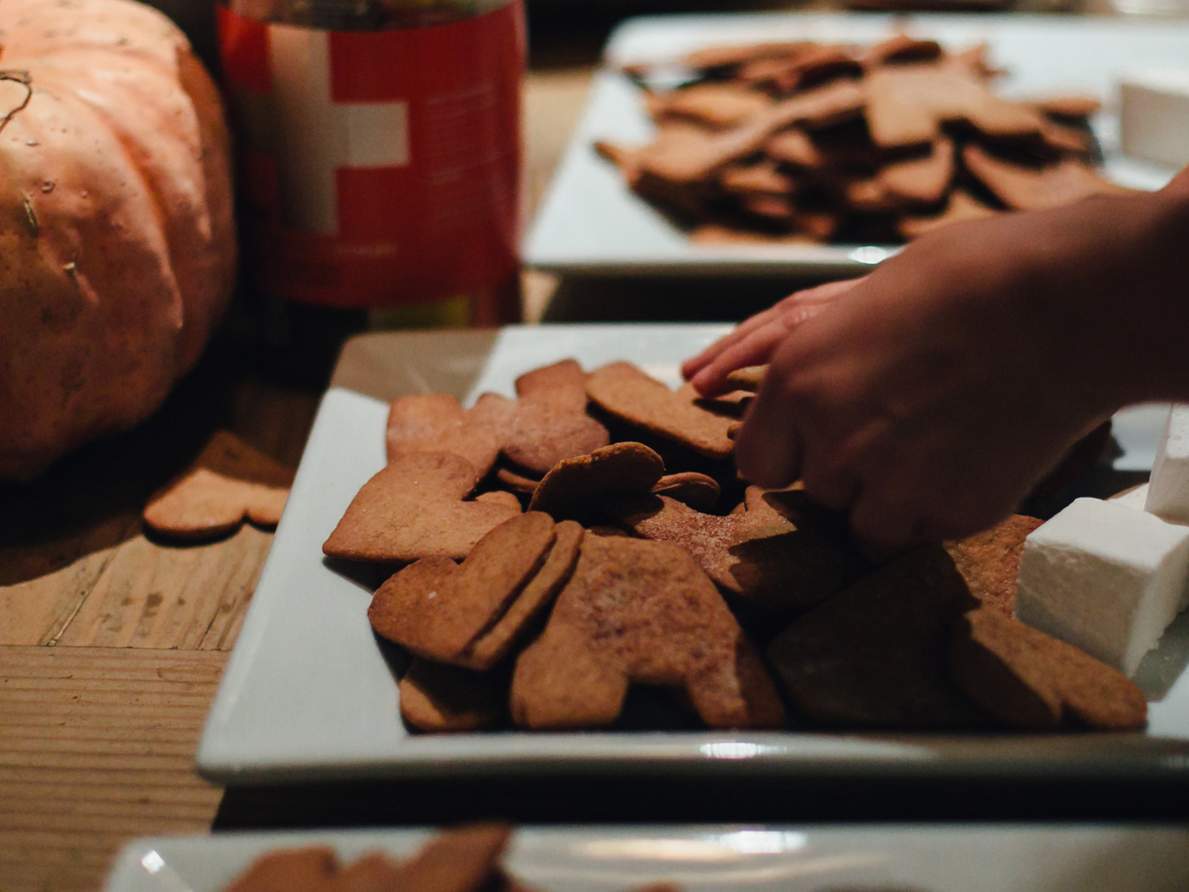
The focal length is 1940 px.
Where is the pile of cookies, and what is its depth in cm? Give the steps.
Location: (675, 577)
Opposite edges: (347, 506), (1143, 700)
Size in pixels = √((1143 − 347)² + (700 − 506)²) = 819 px
Actual size ≈ 20.8 cm
Distance = focal length × actual size ÷ size in pixels = 1940 × 20.8 ÷ 819 = 49.3 cm
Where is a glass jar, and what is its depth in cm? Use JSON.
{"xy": [375, 93], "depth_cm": 59.4}
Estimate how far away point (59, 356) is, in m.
0.560
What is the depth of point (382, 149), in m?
0.605
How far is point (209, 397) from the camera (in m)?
0.649
